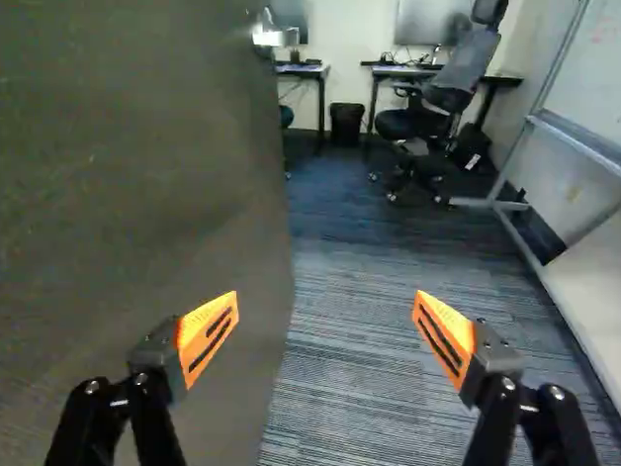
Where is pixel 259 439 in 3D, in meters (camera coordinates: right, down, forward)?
(-0.158, 0.642, 0.702)

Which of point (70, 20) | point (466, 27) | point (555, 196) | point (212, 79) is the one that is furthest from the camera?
point (466, 27)

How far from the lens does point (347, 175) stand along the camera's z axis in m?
2.17

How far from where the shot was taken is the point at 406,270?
1275mm

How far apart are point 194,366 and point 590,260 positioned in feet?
5.18

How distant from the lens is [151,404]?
0.09 metres

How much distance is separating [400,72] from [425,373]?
2155 millimetres

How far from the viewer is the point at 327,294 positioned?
1.18 metres

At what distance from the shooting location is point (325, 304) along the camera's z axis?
113.2 cm

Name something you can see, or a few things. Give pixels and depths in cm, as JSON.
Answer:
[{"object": "office chair", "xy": [431, 112], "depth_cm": 169.9}, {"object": "whiteboard", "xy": [587, 146], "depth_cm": 90.1}, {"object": "blurred metal handle", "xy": [274, 37], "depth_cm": 46.0}, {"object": "dark door", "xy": [133, 195], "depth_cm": 23.3}]

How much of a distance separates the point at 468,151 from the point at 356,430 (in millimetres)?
2454

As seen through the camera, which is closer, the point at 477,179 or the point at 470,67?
the point at 470,67

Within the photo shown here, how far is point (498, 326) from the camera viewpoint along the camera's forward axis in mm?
1009

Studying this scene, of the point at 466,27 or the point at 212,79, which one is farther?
the point at 466,27

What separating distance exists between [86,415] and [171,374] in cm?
3.1

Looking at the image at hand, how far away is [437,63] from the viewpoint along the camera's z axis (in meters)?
2.22

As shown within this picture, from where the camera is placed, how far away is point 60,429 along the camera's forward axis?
8.1 cm

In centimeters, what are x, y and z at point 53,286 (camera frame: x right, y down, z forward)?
(-18.0, 3.8, 16.7)
